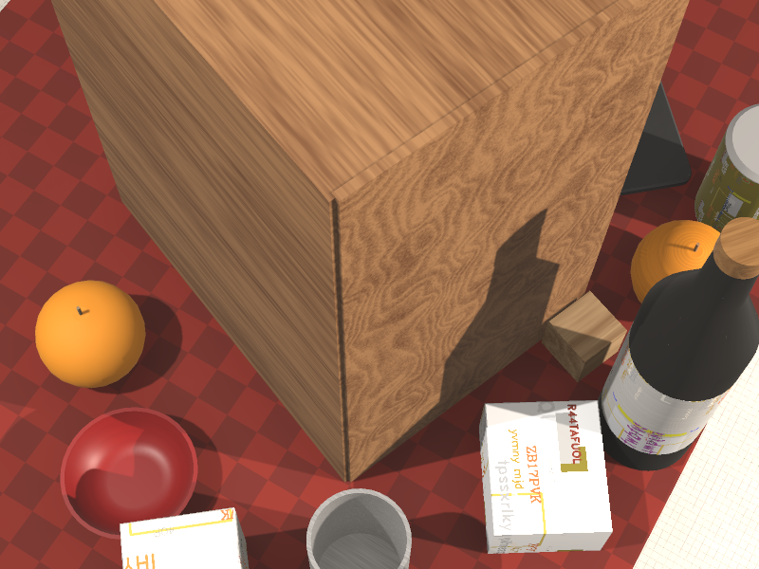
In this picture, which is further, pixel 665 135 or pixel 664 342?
pixel 665 135

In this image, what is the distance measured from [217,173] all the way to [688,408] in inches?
13.62

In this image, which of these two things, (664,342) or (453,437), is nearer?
(664,342)

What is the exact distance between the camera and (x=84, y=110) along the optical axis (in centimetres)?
110.2

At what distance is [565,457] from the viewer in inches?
36.16

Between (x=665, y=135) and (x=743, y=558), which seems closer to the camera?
(x=665, y=135)

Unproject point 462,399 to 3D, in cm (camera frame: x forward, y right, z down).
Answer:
(99.4, 6.3, 8.8)

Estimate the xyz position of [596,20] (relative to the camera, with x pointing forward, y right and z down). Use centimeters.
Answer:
(62.0, 10.3, -12.6)

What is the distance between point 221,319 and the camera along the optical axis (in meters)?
0.996

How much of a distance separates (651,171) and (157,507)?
0.478m

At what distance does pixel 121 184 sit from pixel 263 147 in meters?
0.426

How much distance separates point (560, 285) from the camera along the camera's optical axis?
3.054 ft

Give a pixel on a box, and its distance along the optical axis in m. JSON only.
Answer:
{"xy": [544, 477], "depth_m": 0.912}

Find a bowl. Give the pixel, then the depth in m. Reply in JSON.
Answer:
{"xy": [128, 470], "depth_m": 0.964}

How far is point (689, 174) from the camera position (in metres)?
1.071

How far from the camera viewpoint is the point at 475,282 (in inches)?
31.30

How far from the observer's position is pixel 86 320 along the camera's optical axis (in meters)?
0.939

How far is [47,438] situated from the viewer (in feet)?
3.209

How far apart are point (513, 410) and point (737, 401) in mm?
925
